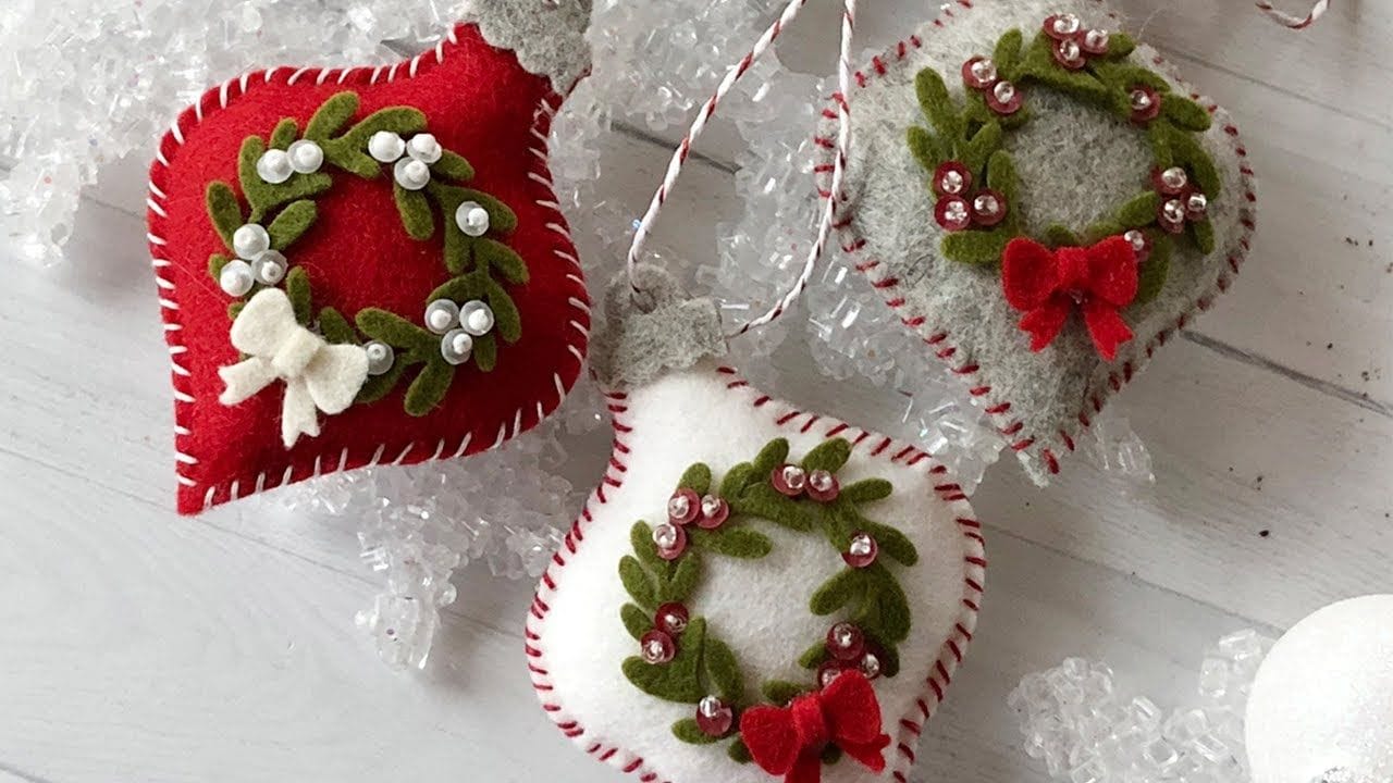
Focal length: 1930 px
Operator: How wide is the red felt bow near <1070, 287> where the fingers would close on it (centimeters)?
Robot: 2.1 cm
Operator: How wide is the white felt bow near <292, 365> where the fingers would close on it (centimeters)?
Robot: 2.1 cm
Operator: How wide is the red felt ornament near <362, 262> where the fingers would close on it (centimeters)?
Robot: 7.4 cm
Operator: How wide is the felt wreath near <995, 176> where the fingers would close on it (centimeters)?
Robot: 4.7 cm
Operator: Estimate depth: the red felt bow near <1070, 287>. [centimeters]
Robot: 30.7 cm
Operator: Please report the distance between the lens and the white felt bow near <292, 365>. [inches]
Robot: 11.5 in
